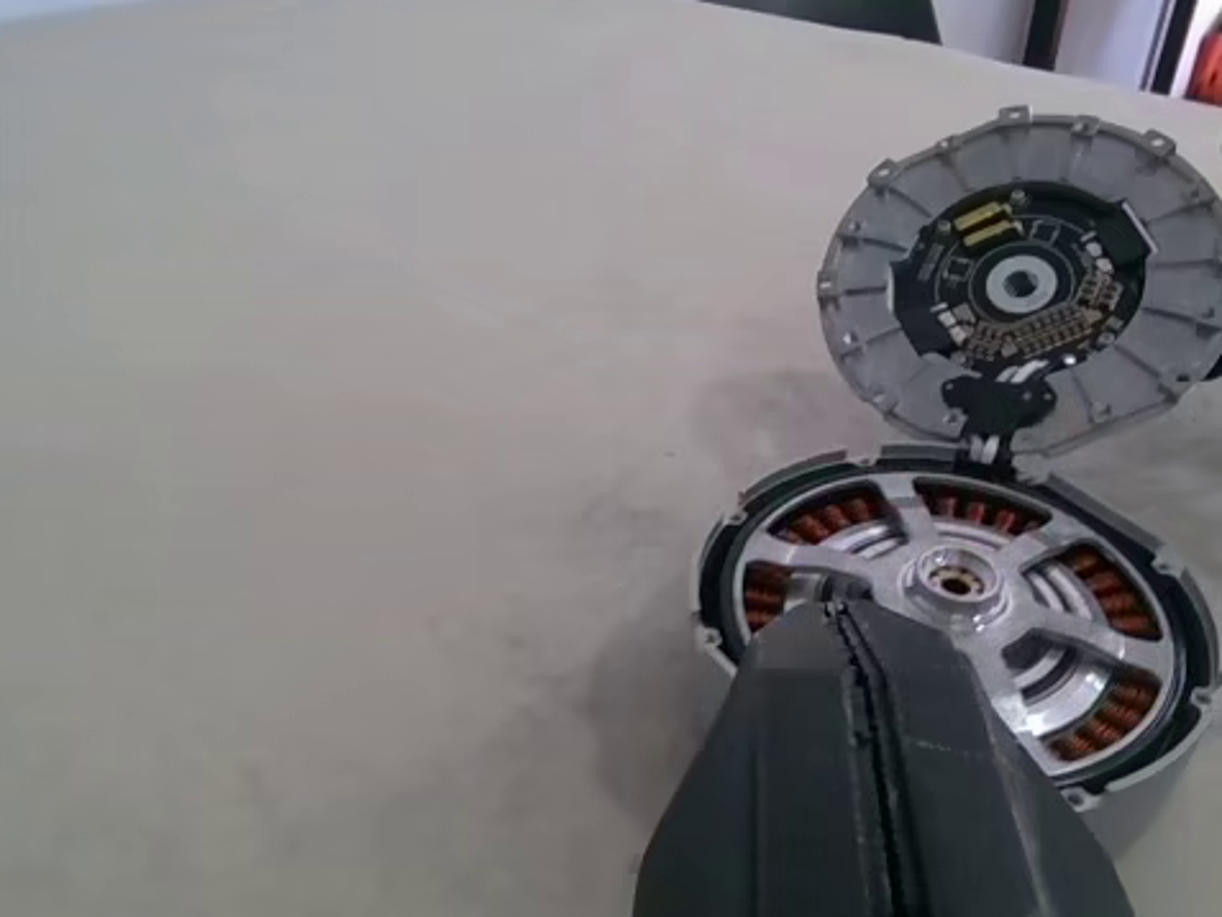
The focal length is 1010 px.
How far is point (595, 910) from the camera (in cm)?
16.4
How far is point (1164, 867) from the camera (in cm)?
17.7
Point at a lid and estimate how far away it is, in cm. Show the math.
Position in the image: (1033, 277)
Endpoints: (837, 367), (1218, 202)
Size in pixels = √((1218 − 837)² + (367 − 202)²) = 415 px
True size ≈ 8.8 cm
Distance from the camera = focal length × true size ÷ size in pixels = 1010 × 8.8 ÷ 415 = 21.4 cm
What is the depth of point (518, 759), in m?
0.187
